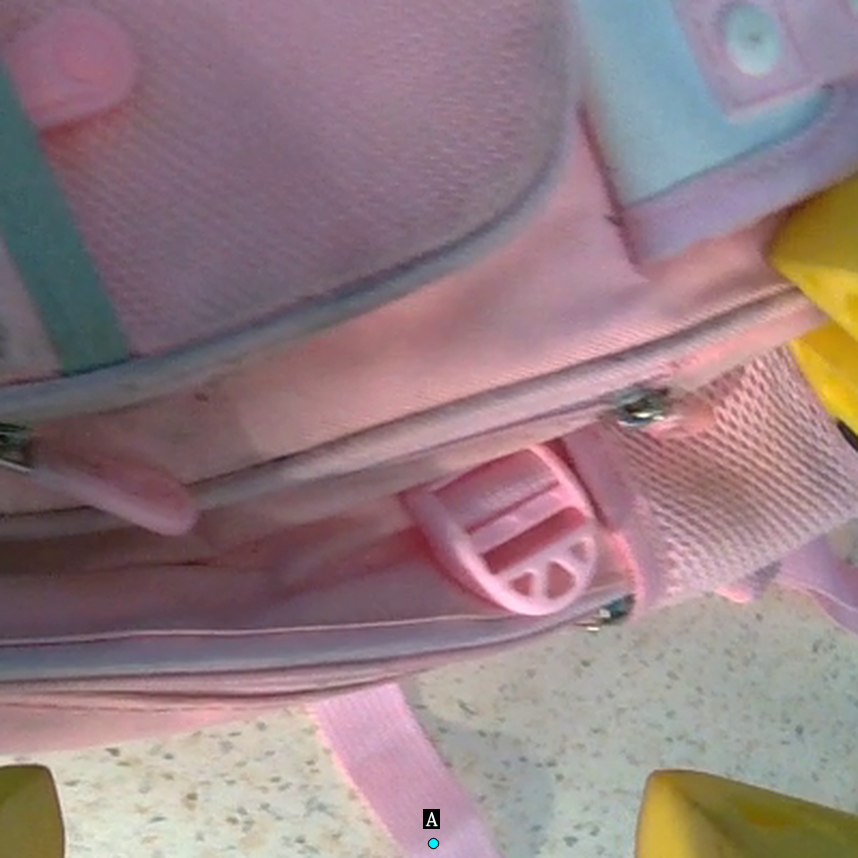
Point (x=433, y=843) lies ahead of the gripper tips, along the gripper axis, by 0.10 m.
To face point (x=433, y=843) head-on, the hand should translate 0.02 m right and 0.12 m down.
